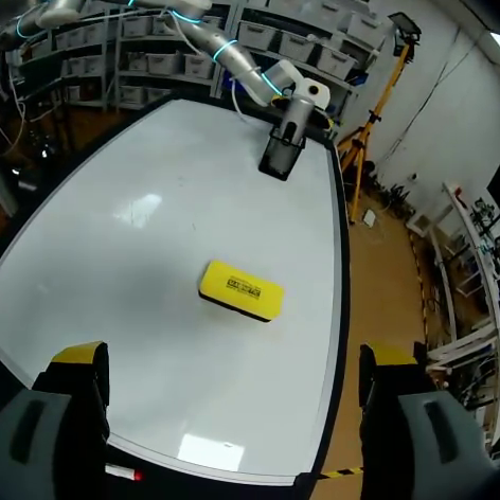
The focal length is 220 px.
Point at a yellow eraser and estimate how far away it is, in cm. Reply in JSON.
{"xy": [230, 287], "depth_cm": 29.2}
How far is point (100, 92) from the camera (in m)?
1.884
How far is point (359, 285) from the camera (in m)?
1.372
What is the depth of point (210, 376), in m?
0.242
